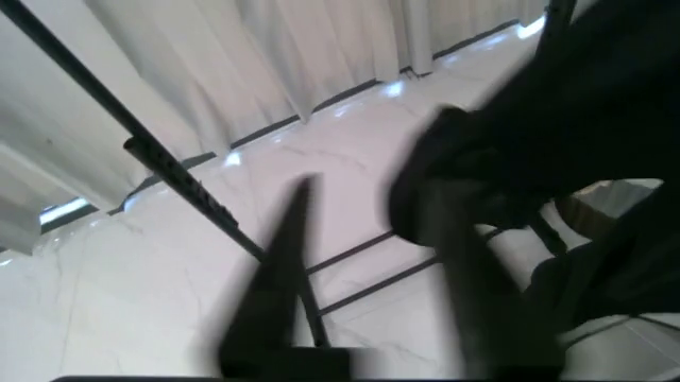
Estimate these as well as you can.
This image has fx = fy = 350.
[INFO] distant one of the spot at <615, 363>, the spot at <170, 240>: The spot at <170, 240>.
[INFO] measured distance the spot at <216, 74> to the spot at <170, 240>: 0.66 meters.
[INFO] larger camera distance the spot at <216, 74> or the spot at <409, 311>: The spot at <216, 74>.
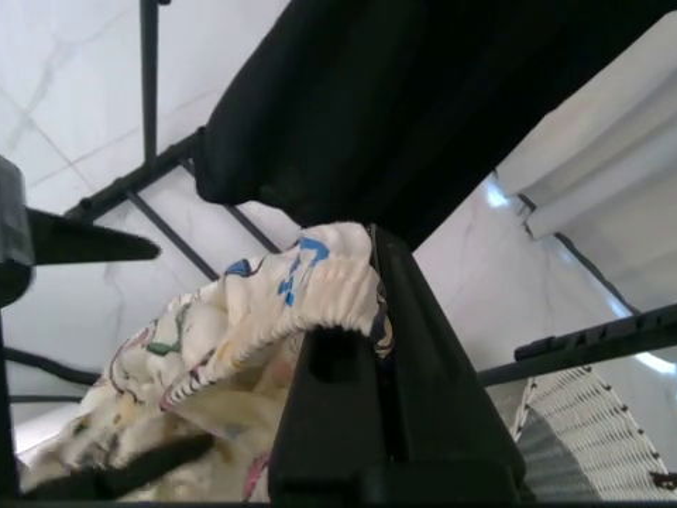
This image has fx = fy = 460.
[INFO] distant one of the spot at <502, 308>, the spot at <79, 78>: The spot at <502, 308>.
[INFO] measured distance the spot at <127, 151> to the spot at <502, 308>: 0.99 meters.
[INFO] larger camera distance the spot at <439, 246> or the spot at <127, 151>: The spot at <439, 246>.
